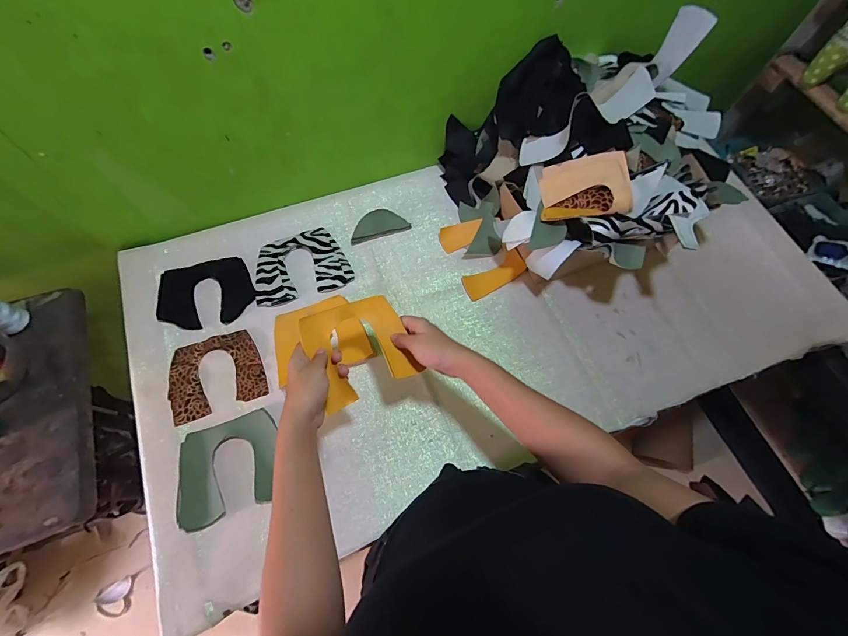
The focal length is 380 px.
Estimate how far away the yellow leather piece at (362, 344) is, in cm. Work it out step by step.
Edge pixels: (326, 413), (424, 367)
Actual size ≈ 14.3 cm
Size in the image = √((424 - 326)² + (413 - 367)²) = 108 px
Distance = focal length × actual size / size in the image = 380 × 14.3 / 108 = 50.3 cm
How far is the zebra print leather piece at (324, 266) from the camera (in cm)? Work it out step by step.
Edge pixels: (254, 284), (348, 259)
Actual size ≈ 17.4 cm
Size in the image = √((348 - 254)² + (284 - 259)²) = 97 px
Distance = focal length × actual size / size in the image = 380 × 17.4 / 97 = 68.2 cm
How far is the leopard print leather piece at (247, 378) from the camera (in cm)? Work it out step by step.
Edge pixels: (167, 396), (263, 363)
Actual size ≈ 16.1 cm
Size in the image = √((263 - 167)² + (396 - 363)²) = 102 px
Distance = focal length × actual size / size in the image = 380 × 16.1 / 102 = 60.0 cm
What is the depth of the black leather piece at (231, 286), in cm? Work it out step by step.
Edge pixels: (156, 309), (255, 291)
Actual size ≈ 17.4 cm
Size in the image = √((255 - 156)² + (309 - 291)²) = 101 px
Distance = focal length × actual size / size in the image = 380 × 17.4 / 101 = 65.5 cm
